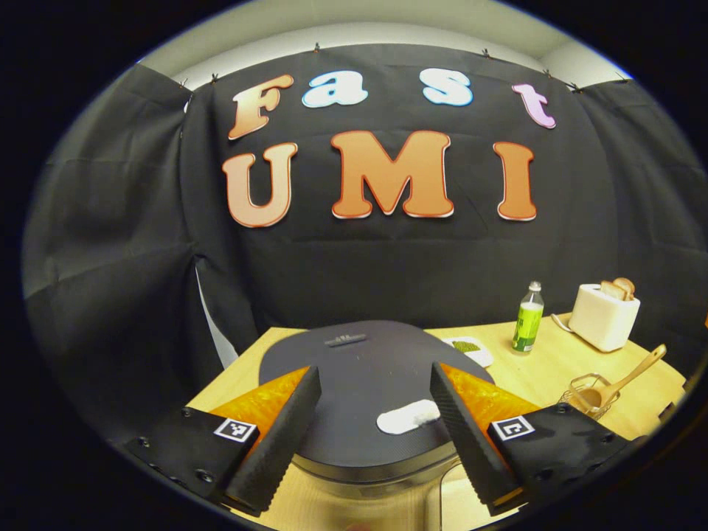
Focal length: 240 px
Find a wooden desk and give the pixel. Not visible? Then just say NOT_FOUND.
=> [554, 369]
Is a green bottle visible? Return a boolean.
=> true
What distance separates the point at [398, 296] from the point at [268, 183], in mm? Digits only.
=> 599
Which is nearest the camera out of the point at [290, 438] and the point at [278, 180]?
=> point at [290, 438]
Find the small white dish and give the pixel. Not visible? Then just say NOT_FOUND.
=> [470, 348]
